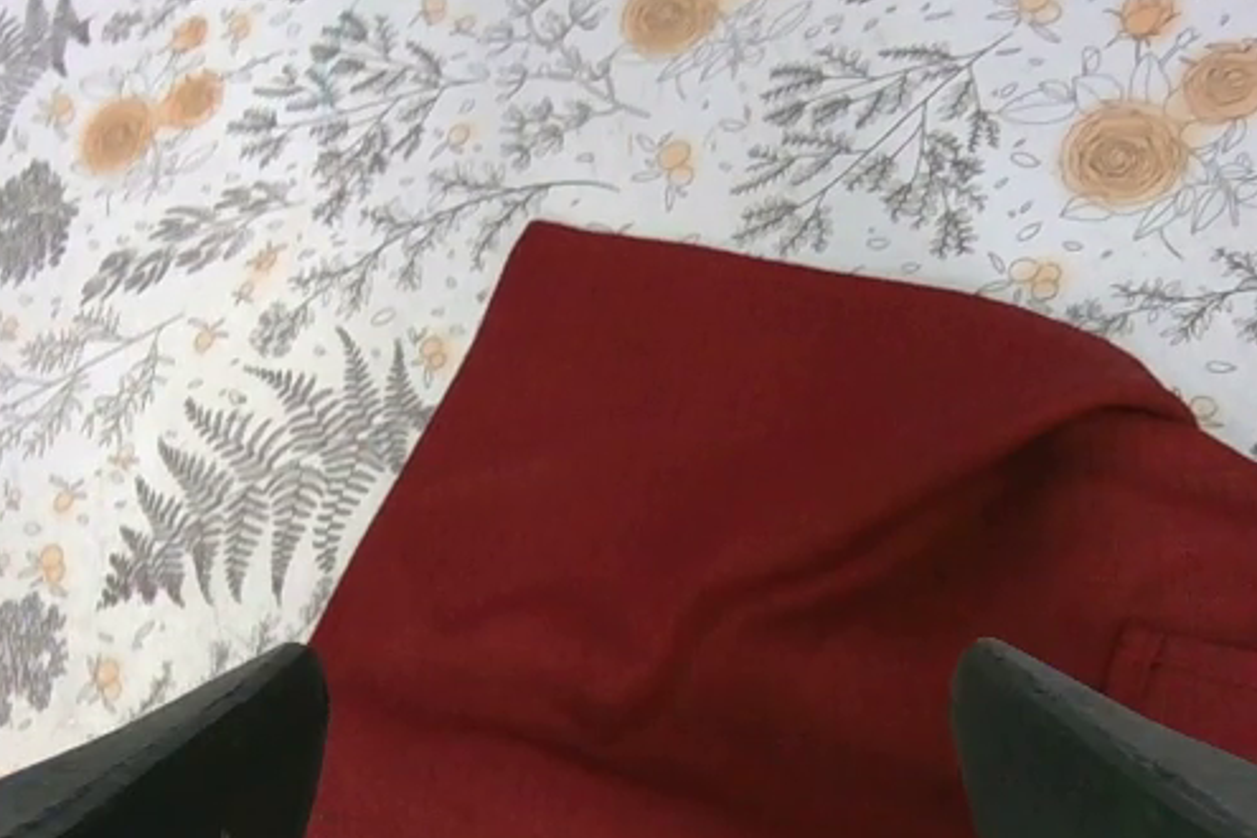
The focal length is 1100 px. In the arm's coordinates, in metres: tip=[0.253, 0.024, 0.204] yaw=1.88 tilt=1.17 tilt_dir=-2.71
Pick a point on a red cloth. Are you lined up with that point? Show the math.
Red cloth: pixel (770, 476)
Where the gripper would land if lowered vertically: (829, 766)
Offset right in the image: about -0.014 m
Offset up in the image: about 0.096 m
Image right, in the arm's axes = (cos(yaw), sin(yaw)) = (cos(1.88), sin(1.88)) = (-0.304, 0.953)
Image up, in the arm's axes = (-sin(yaw), cos(yaw)) = (-0.953, -0.304)
Move = offset right * image right + offset up * image up = -0.014 * (-0.304, 0.953) + 0.096 * (-0.953, -0.304) = (-0.087, -0.043) m
New position = tip + move = (0.253, 0.024) + (-0.087, -0.043) = (0.166, -0.019) m
Distance to move = sqrt((-0.087)^2 + (-0.043)^2) = 0.097 m
Lined up (within 0.02 m)? 0.097 >= 0.02, so no
